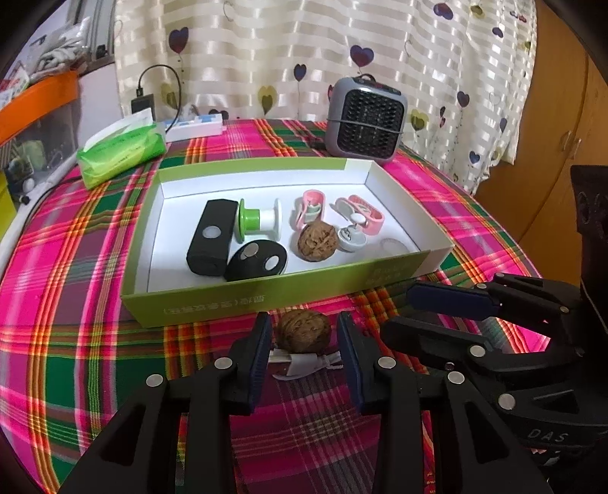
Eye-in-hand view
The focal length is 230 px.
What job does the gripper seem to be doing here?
Moving a walnut
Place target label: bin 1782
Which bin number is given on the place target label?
The label gives bin 1782.
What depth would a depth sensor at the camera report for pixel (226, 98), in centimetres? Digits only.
40.9
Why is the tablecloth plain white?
The tablecloth isn't plain white; it has a colourful plaid pattern.
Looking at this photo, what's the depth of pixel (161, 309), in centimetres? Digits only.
10.9
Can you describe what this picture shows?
Black gripper fingers are around a walnut on a colourful plaid tablecloth, in front of a shallow green-edged box holding another walnut and several small objects, with a heart-patterned curtain behind.
